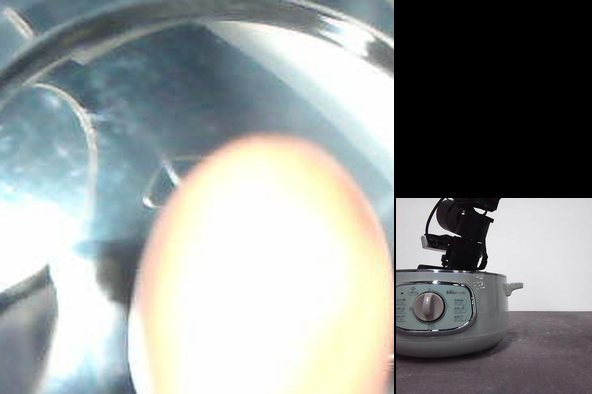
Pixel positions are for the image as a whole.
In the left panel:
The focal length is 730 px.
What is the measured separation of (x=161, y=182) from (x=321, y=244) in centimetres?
4.4

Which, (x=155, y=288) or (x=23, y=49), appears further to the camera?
(x=23, y=49)

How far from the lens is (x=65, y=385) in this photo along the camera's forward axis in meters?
0.127

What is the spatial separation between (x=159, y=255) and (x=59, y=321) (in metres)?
0.020

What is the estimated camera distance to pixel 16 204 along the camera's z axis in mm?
142

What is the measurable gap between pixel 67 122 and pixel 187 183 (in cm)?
3.8

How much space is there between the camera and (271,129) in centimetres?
14.2

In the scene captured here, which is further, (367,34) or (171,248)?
(367,34)

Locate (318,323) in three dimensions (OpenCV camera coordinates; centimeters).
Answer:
(1.8, 1.8, 10.6)

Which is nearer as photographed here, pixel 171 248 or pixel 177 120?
pixel 171 248

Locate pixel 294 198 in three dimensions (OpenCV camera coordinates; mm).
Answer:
(14, 0, 108)

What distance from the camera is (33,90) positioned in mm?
139

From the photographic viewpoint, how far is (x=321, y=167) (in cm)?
11.4

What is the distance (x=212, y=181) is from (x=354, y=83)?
45mm

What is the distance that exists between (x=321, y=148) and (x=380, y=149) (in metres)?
0.012

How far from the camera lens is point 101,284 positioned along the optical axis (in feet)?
0.458

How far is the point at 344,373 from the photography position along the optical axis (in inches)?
4.19

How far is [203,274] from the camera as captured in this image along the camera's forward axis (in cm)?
10.8

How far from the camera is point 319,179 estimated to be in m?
0.112

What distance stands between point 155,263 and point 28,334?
0.066 feet

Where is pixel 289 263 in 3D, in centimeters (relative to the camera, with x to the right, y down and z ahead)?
(1.3, 1.0, 10.7)
